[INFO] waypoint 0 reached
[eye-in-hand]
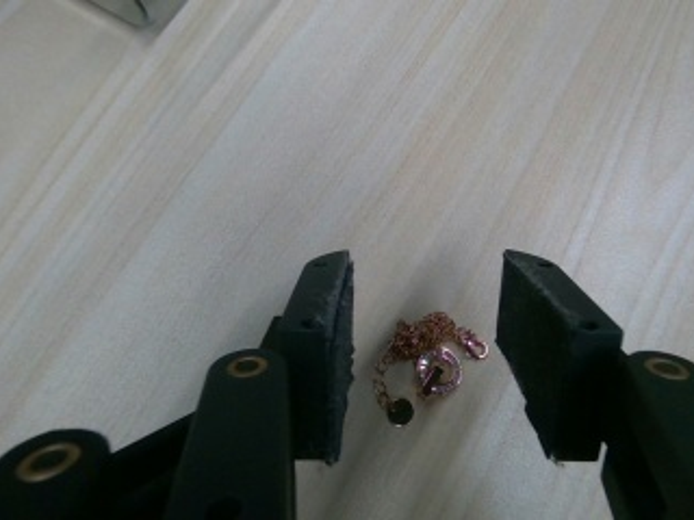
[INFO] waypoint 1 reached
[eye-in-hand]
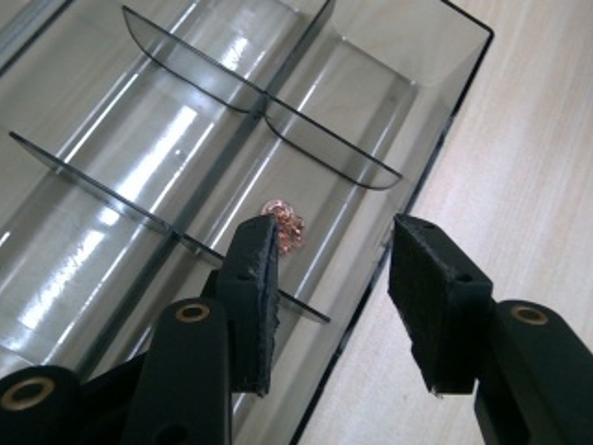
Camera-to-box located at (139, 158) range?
Around 6 in
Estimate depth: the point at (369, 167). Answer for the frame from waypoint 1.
Around 6 in
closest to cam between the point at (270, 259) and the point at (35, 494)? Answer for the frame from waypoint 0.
The point at (35, 494)
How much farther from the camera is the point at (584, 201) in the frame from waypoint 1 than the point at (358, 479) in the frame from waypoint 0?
3 in
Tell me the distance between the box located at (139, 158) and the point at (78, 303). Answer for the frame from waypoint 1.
Around 2 in
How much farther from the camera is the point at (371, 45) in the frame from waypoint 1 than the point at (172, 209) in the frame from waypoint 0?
2 in
